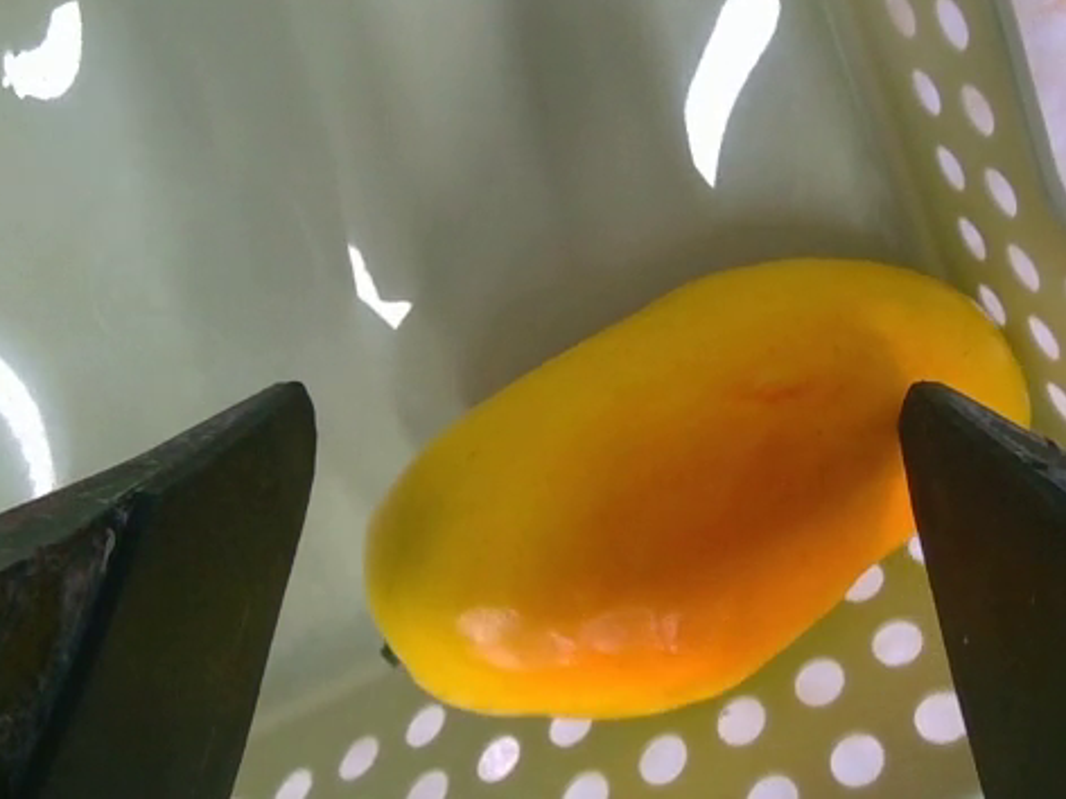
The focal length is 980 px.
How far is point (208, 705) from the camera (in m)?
0.109
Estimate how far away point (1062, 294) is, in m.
0.154
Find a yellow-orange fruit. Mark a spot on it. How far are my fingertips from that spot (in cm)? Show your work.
Where the fingertips would meet: pixel (606, 399), depth ≈ 14.9 cm
Yellow-orange fruit: pixel (649, 511), depth ≈ 15.2 cm
Forward = object depth - fingertip depth = 15.2 - 14.9 = 0.3 cm
Right of the fingertips ≈ 0.6 cm
Down from the fingertips ≈ 1.8 cm
Total distance = √(forward² + right² + down²) = √(0.3² + 0.6² + 1.8²) = 1.9 cm
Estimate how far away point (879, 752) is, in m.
0.158
